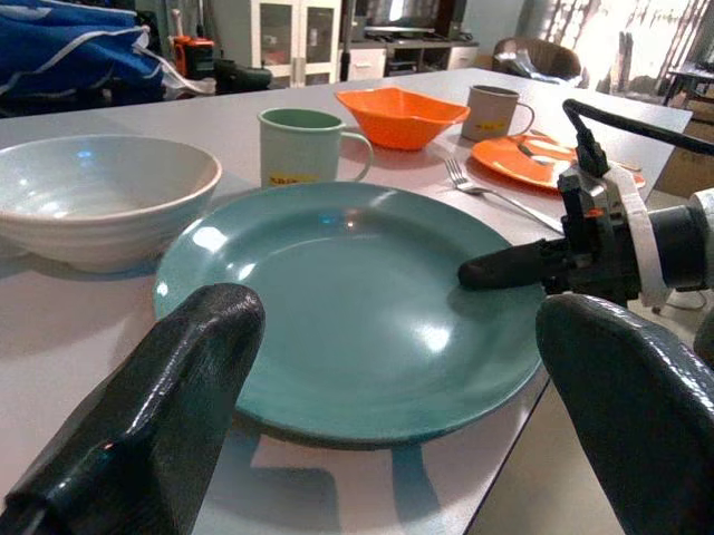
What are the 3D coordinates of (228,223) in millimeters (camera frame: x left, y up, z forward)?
(89, 30, 307)

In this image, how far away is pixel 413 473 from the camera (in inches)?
7.65

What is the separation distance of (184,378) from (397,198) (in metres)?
0.301

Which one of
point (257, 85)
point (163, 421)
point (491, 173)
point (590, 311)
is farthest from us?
point (257, 85)

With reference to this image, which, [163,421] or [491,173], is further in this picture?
[491,173]

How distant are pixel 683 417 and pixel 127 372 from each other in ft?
0.255

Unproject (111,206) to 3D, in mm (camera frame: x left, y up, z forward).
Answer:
(180, 44, 325)

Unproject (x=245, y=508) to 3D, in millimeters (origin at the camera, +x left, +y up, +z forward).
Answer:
(43, -92, 172)

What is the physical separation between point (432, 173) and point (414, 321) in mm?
303

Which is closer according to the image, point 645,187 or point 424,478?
point 424,478

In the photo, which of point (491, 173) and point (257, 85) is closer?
point (491, 173)

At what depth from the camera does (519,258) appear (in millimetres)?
276

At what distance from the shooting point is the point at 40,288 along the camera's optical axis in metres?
0.271

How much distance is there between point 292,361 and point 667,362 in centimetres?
18.6

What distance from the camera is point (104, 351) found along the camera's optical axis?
0.235m

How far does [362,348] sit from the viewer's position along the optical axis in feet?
0.803

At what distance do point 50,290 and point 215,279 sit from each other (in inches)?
3.80

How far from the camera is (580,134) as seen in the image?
0.259 m

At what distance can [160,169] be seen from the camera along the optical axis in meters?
0.334

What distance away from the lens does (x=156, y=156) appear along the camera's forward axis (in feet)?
1.100

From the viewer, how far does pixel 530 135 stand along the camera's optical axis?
27.78 inches

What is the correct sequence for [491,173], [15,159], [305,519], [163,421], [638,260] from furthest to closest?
[491,173] > [15,159] > [638,260] > [305,519] > [163,421]

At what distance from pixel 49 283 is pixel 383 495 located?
23.3 centimetres
